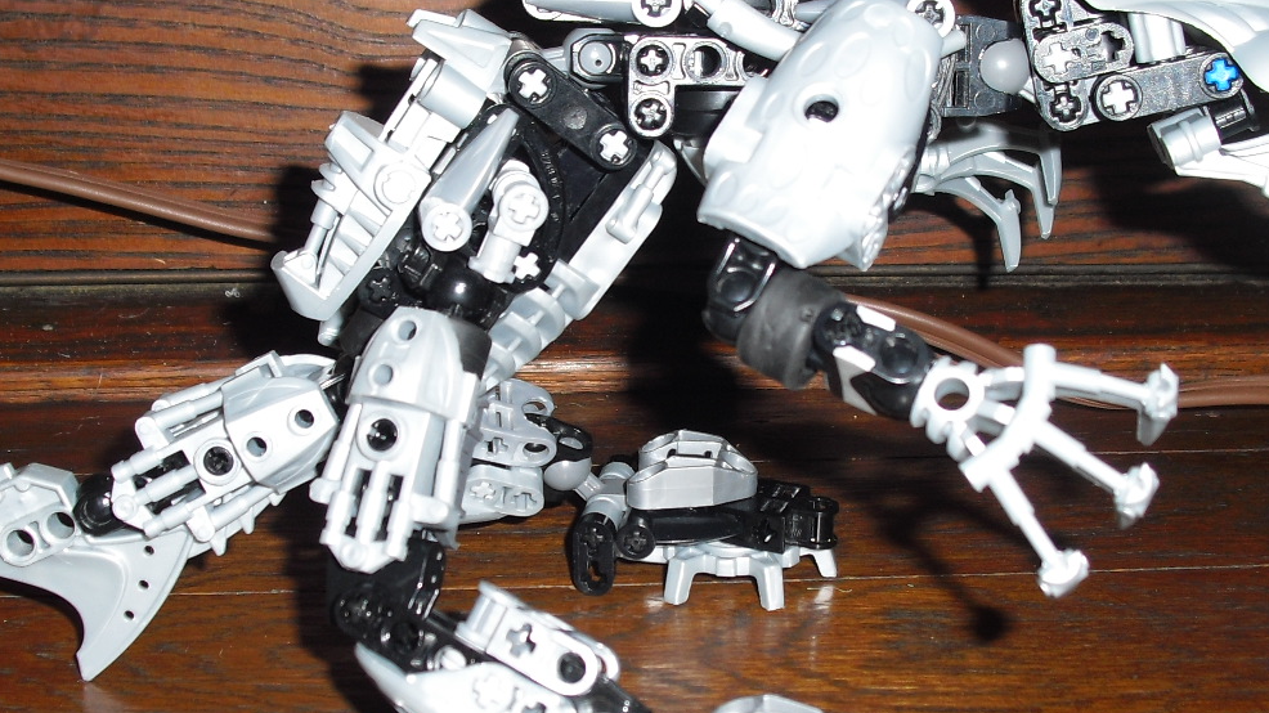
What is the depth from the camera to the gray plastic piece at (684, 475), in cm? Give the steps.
Opposite edges: (626, 481), (757, 472)
Physical size across the view: about 2.5 cm
Size in the image = sqrt((757 - 626)^2 + (481 - 472)^2) = 131 px
Focal length: about 2140 px
Depth = focal length * physical size / size in the image = 2140 * 2.5 / 131 = 40.8 cm
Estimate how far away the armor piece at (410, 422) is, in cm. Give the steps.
Opposite edges: (420, 308), (371, 572)
Physical size across the view: about 3.8 cm
Size in the image = sqrt((420 - 371)^2 + (572 - 308)^2) = 269 px
Depth = focal length * physical size / size in the image = 2140 * 3.8 / 269 = 30.2 cm
